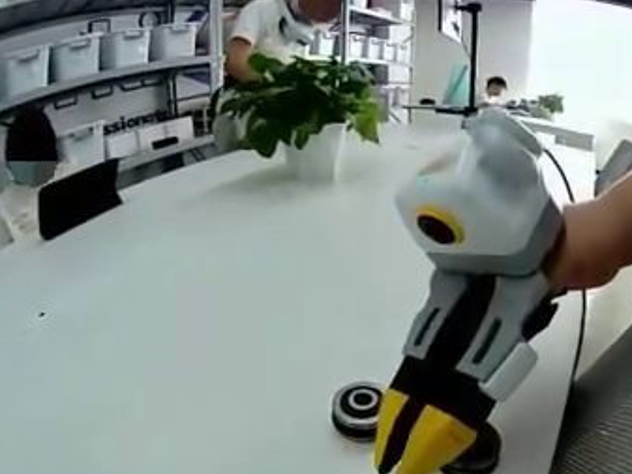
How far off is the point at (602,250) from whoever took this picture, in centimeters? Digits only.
19.3
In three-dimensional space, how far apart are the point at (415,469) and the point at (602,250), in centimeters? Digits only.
16.9
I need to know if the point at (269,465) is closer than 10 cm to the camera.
No.
